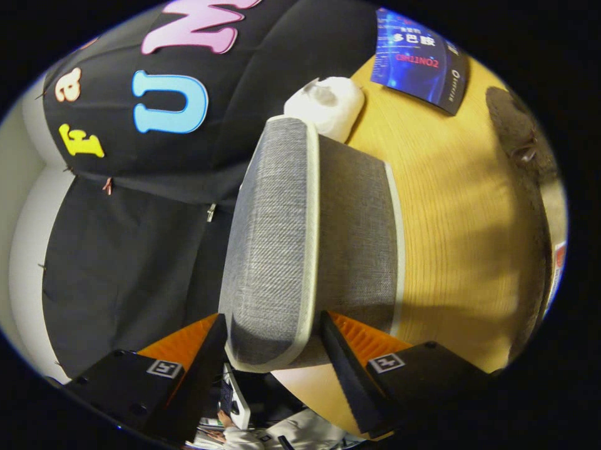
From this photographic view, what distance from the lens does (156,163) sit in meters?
0.793

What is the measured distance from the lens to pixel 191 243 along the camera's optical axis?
960 millimetres

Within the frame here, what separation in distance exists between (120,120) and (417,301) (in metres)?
1.073

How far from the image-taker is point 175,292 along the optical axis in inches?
32.96

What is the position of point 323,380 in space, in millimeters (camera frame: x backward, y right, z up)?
(-273, 59, -331)

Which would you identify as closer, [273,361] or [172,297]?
[273,361]

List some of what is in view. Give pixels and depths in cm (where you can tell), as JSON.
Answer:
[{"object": "blue card", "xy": [417, 56]}, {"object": "white shoe", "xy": [327, 102], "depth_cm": 29.0}, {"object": "storage box", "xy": [361, 237], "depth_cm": 19.1}, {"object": "wooden bench", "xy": [461, 237]}]

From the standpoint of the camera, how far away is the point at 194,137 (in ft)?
2.204

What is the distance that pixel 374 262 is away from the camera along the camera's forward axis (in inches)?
7.57

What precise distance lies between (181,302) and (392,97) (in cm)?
118.2

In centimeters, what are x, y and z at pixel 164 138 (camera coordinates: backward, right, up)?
(-64.5, -54.8, 42.9)

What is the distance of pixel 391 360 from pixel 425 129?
0.984 feet

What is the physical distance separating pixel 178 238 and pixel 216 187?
0.375m

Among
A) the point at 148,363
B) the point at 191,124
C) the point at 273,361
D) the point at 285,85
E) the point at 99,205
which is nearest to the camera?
the point at 148,363

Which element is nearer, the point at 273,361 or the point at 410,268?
the point at 273,361

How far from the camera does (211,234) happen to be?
40.18 inches

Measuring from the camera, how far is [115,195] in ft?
2.750

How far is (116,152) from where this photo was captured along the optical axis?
64.6cm
